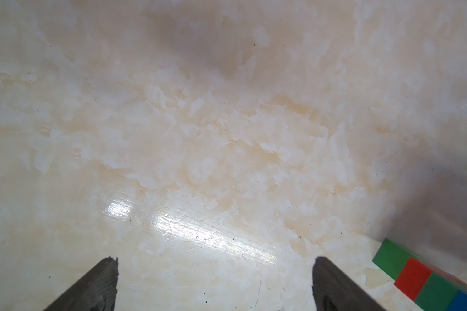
tool tip to the green block at (x=438, y=293), distance please
(in inches)
Answer: 9 inches
